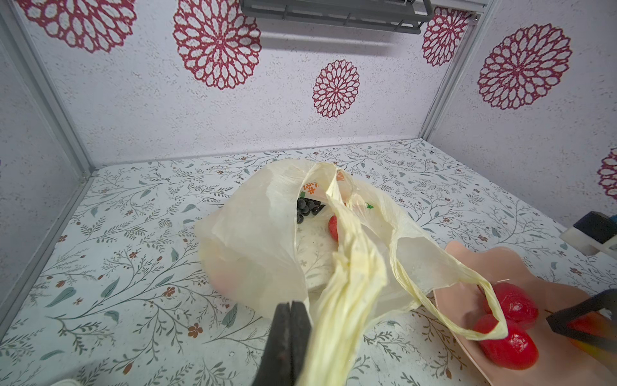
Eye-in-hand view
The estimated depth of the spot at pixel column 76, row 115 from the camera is 0.51 m.
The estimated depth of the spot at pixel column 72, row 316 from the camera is 0.30 m.
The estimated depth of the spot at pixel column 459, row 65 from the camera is 0.80 m.
